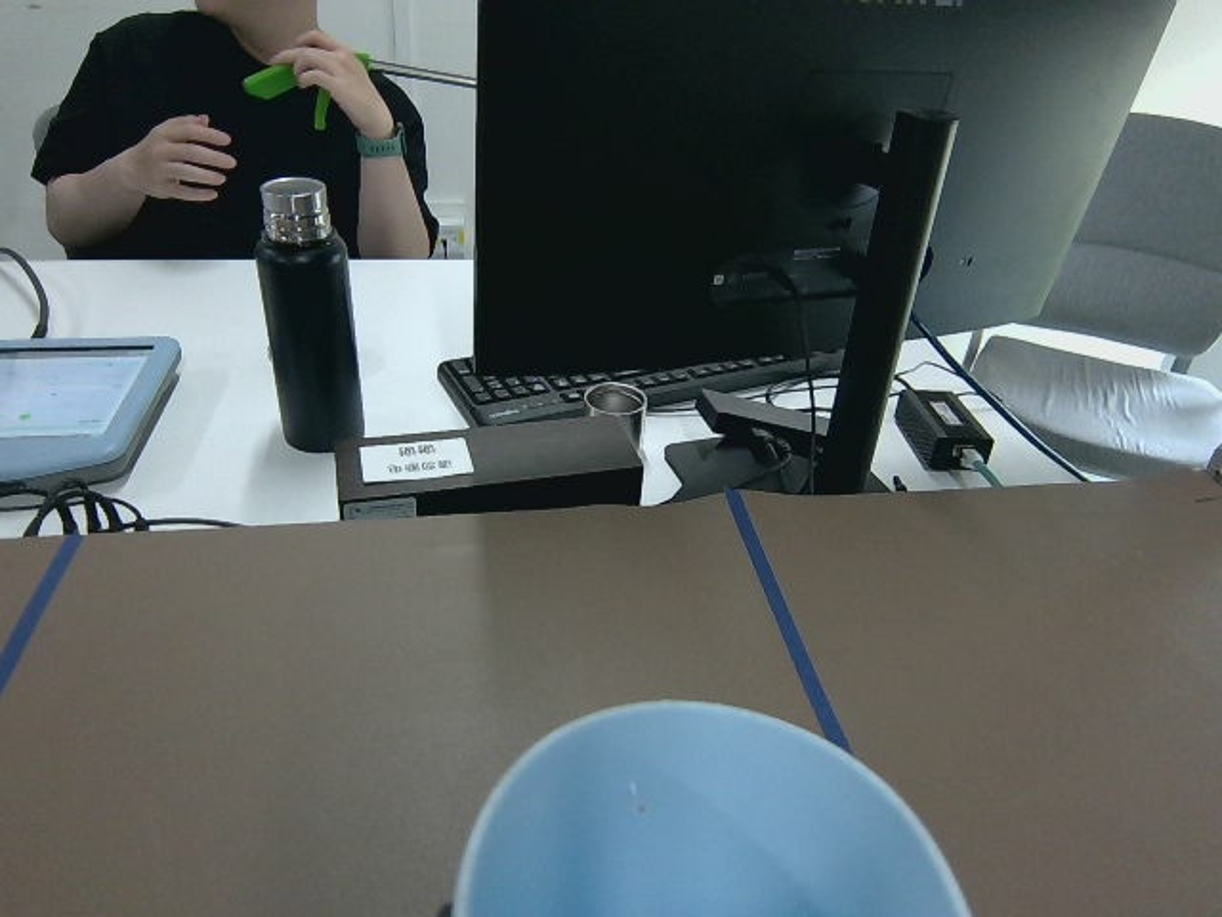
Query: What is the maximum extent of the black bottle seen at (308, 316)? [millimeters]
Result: 230 millimeters
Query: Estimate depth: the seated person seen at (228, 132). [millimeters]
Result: 1178 millimeters
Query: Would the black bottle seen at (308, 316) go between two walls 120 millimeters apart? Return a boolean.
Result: true
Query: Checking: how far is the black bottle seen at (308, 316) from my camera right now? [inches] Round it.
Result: 28 inches
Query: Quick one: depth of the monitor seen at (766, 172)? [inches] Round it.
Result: 24 inches
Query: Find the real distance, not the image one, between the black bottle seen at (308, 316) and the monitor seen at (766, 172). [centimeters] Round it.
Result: 37 centimeters
